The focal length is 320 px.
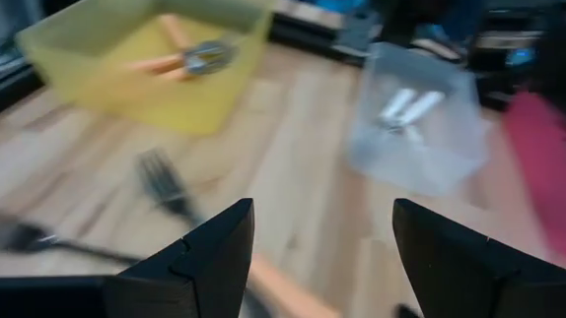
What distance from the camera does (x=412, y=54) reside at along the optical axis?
0.41 m

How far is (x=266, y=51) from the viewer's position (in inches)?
18.56

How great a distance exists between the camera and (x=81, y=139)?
11.97 inches

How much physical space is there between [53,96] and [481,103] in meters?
0.55

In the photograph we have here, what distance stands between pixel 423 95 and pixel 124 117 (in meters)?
0.36

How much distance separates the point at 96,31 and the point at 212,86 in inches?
7.30

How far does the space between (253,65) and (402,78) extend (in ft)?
0.66

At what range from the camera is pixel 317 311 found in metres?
0.22

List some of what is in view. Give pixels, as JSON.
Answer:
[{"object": "clear bin", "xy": [372, 146]}]

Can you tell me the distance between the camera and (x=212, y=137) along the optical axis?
0.33 m

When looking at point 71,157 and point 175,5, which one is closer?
point 71,157

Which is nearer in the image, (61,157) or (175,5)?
(61,157)

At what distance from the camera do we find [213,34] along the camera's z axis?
47.3 cm

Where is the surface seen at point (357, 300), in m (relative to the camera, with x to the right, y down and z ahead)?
(0.057, 0.107, 0.239)

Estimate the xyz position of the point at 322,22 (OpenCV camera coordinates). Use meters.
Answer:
(0.071, -0.240, 0.555)

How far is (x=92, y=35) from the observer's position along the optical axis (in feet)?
1.20

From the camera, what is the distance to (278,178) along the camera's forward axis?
309 mm
